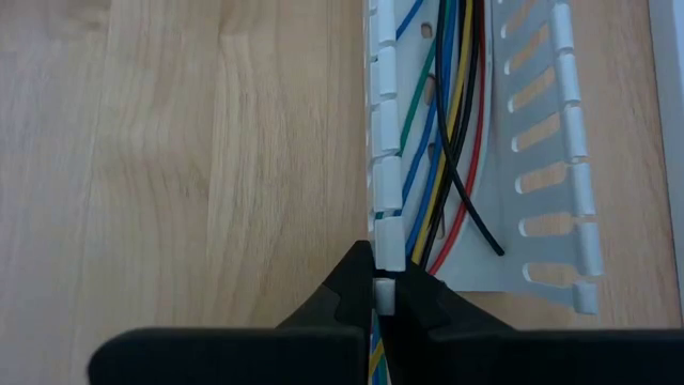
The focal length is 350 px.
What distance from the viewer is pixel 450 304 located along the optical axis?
66 mm

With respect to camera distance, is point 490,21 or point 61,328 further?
point 490,21

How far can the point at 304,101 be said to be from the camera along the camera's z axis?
0.134 m

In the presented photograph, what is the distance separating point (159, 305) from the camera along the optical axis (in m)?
0.122

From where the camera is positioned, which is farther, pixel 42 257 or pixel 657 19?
pixel 657 19

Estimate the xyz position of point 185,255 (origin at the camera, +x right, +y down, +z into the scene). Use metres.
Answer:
(-0.058, 0.022, 0.125)

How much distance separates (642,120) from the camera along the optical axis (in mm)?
138

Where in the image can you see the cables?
(449,119)

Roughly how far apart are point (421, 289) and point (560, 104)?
7.3 cm

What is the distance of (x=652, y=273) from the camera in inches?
5.09

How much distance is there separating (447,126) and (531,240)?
0.050m

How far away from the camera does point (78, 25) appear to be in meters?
0.136

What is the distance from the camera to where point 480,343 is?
0.042 metres

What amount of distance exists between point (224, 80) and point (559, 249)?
0.429 ft

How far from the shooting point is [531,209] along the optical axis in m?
0.115

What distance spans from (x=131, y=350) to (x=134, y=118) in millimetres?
122

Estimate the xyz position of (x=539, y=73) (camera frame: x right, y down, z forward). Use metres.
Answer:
(0.065, -0.041, 0.114)
